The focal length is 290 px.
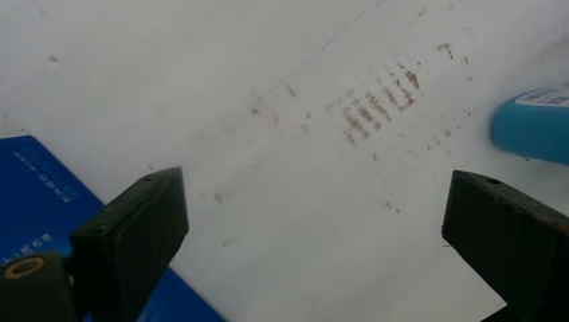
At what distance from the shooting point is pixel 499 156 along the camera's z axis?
0.245m

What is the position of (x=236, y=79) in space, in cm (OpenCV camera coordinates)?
(-3.6, -6.1, 21.7)

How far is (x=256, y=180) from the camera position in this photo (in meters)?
0.236

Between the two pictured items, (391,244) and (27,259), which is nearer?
(27,259)

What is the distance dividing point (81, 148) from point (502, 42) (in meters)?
0.335

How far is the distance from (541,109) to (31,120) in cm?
36.1

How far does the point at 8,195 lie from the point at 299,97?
0.198 meters

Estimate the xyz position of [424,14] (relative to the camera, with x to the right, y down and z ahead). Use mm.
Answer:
(104, -110, 215)

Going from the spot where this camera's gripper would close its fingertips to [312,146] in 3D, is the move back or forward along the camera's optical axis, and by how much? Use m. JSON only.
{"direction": "forward", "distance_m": 0.119}

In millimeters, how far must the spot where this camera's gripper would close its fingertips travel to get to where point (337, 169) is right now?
130

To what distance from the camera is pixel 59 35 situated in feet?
0.671

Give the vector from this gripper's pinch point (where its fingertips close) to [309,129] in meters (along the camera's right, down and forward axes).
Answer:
(0.010, -0.033, 0.116)

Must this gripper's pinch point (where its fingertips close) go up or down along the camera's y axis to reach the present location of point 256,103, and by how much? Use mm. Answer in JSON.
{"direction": "up", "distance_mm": 51}

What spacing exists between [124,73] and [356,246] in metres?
0.232

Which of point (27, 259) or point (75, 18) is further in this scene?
point (75, 18)

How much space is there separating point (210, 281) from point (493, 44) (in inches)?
11.83

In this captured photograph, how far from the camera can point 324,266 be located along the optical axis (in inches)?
10.16

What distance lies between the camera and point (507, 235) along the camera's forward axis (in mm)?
69

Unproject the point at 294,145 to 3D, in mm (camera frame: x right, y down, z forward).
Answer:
(8, -13, 232)

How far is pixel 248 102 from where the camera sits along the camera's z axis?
222 mm

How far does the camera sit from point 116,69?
0.692 ft

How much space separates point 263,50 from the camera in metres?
0.214

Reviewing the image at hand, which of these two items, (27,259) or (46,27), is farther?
(46,27)

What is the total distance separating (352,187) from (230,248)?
116 mm

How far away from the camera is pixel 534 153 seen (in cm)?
20.0
